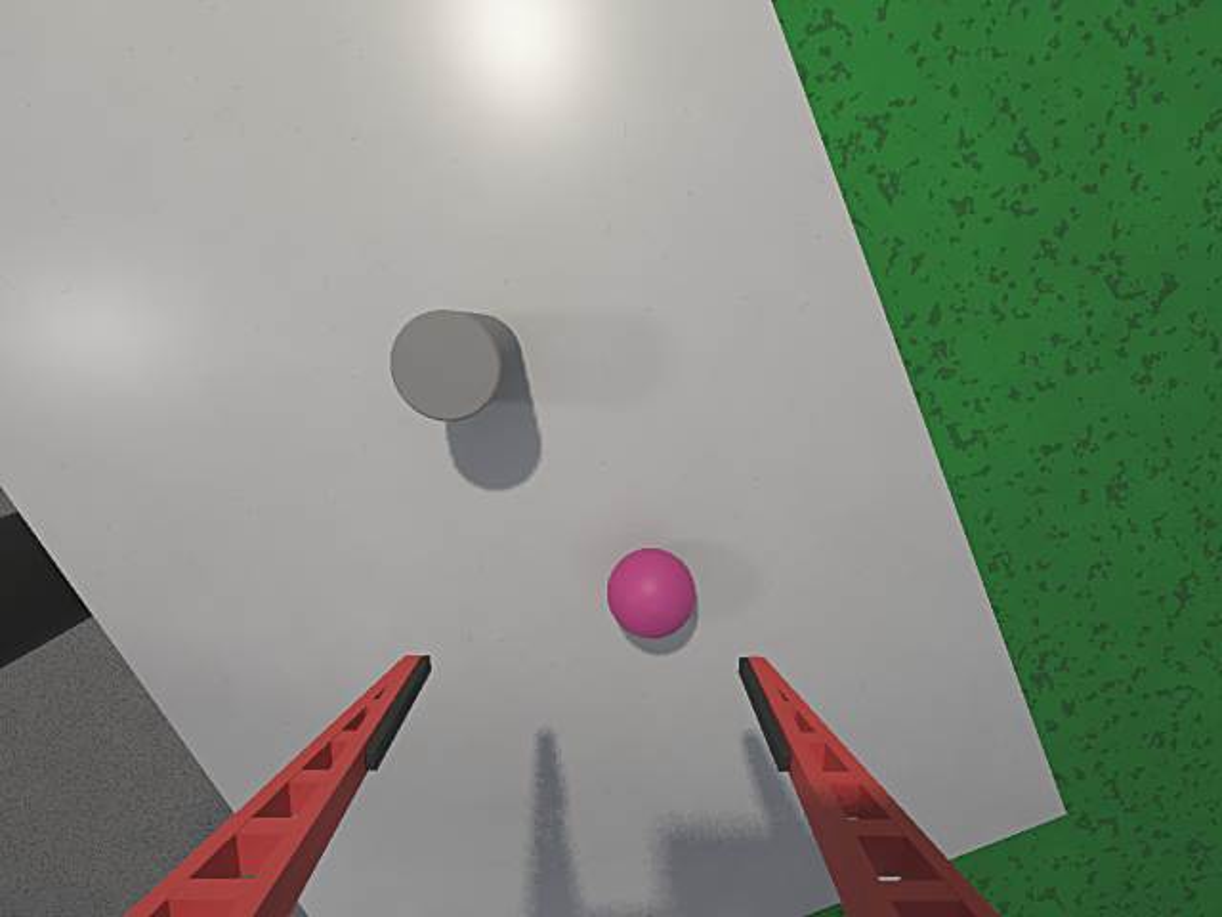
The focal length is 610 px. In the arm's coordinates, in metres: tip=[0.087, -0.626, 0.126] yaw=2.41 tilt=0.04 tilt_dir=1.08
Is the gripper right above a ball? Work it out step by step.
Ball: at (652, 593)
Where the gripper would land: (592, 507)
Offset right in the image ~ 0.028 m
Offset up in the image ~ -0.028 m
Image right, in the arm's axes = (cos(yaw), sin(yaw)) = (cos(2.41), sin(2.41)) = (-0.744, 0.668)
Image up, in the arm's axes = (-sin(yaw), cos(yaw)) = (-0.668, -0.744)
Move = offset right * image right + offset up * image up = 0.028 * (-0.744, 0.668) + (-0.028) * (-0.668, -0.744) = (-0.002, 0.040) m
New position = tip + move = (0.087, -0.626) + (-0.002, 0.040) = (0.085, -0.586) m
Distance to move = sqrt((-0.002)**2 + 0.040**2) = 0.040 m
Lined up (within 0.02 m)? 0.040 >= 0.02, so no
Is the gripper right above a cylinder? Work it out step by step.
Cylinder: at (455, 363)
Where the gripper would land: (592, 507)
Offset right in the image ~ -0.051 m
Offset up in the image ~ 0.074 m
Image right, in the arm's axes = (cos(yaw), sin(yaw)) = (cos(2.41), sin(2.41)) = (-0.744, 0.668)
Image up, in the arm's axes = (-sin(yaw), cos(yaw)) = (-0.668, -0.744)
Move = offset right * image right + offset up * image up = -0.051 * (-0.744, 0.668) + 0.074 * (-0.668, -0.744) = (-0.011, -0.089) m
New position = tip + move = (0.087, -0.626) + (-0.011, -0.089) = (0.076, -0.715) m
Distance to move = sqrt((-0.011)**2 + (-0.089)**2) = 0.090 m
Lined up (within 0.02 m)? 0.090 >= 0.02, so no
